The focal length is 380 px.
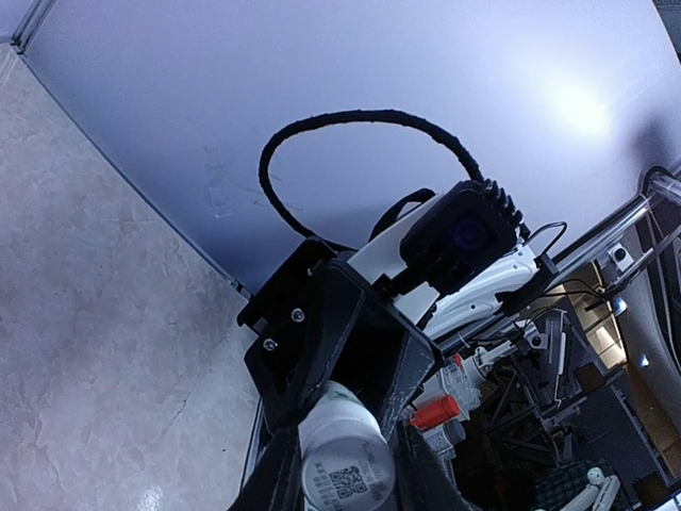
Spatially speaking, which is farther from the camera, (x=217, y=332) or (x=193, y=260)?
(x=193, y=260)

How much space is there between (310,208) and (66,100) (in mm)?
499

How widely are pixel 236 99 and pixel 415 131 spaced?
28.2cm

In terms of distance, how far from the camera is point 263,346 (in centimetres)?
16.8

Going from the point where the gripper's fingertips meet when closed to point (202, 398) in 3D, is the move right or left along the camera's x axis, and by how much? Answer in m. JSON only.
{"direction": "left", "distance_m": 0.164}

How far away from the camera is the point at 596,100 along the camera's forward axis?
0.51m

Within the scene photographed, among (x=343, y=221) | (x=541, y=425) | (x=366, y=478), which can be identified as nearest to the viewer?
(x=366, y=478)

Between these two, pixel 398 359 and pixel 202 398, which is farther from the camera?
pixel 202 398

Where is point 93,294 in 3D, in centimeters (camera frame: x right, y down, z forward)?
(-27.4, 4.2, 35.1)

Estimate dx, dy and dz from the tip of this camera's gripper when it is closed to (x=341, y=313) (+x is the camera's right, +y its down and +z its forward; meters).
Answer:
(-0.002, -0.028, 0.056)

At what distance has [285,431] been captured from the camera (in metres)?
0.09

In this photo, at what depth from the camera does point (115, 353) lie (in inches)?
13.19

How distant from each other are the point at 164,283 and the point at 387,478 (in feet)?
1.48

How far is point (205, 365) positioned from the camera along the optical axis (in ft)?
1.43

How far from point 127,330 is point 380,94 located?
470mm

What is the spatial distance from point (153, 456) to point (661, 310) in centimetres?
511.4

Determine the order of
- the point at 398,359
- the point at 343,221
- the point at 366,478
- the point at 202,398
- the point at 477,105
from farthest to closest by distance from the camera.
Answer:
the point at 343,221
the point at 477,105
the point at 202,398
the point at 398,359
the point at 366,478

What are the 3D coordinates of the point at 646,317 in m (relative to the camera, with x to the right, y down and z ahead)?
(3.808, 0.769, 3.580)

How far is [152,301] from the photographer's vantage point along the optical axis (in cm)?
42.5

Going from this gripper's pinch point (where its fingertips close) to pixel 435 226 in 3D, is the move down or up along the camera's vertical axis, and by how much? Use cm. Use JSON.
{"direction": "up", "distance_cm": 6.3}

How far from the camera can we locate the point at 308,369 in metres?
0.12

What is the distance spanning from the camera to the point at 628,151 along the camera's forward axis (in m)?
0.55

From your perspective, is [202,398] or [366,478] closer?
[366,478]

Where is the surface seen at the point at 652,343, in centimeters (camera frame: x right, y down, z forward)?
(378.7, 106.0, 339.4)

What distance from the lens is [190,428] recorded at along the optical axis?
358mm

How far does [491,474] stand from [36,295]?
2.96 metres

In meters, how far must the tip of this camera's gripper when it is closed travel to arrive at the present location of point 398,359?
0.06
